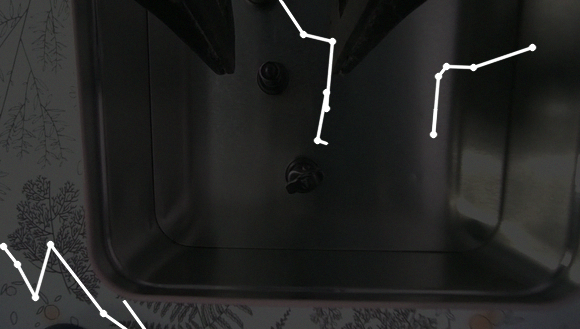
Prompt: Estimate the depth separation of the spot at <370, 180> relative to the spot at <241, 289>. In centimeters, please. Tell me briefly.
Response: 4.0 cm, approximately.

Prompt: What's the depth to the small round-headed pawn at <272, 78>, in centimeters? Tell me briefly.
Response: About 14.3 cm from the camera.

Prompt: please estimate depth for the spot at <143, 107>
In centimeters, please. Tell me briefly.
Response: About 14.3 cm.

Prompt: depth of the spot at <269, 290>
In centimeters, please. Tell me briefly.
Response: Maybe 11.4 cm.

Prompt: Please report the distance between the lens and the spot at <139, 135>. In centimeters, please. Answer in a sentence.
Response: I'd say 14.0 cm.

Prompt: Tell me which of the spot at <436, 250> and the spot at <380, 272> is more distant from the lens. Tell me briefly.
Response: The spot at <436, 250>, by depth.

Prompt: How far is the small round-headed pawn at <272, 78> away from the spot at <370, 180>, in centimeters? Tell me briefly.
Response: roughly 7.2 cm

